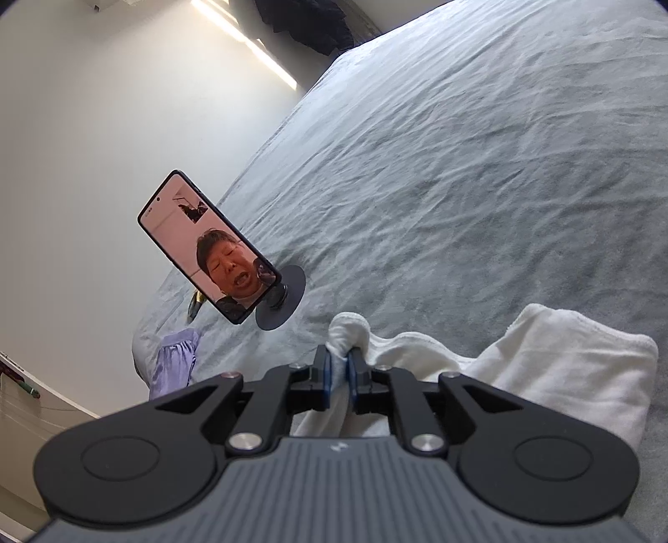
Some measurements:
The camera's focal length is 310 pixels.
The depth of the white garment at pixel (555,364) is 0.098m.
The actual distance between the white garment at pixel (555,364) and the phone at pixel (209,251) is close to 0.303m.
The spot at (557,337) sits 0.104m from the camera.
Looking through the camera, the phone at pixel (209,251) is about 0.300m away.
By my estimate, the spot at (190,263) is 0.302m from the camera.
From the viewpoint of this photo, the spot at (128,239) is 1.283m away.
Between the spot at (92,253) and the spot at (190,263), the distance is 1.324m.
The estimated depth of the spot at (165,149) from the camera is 1.424m.
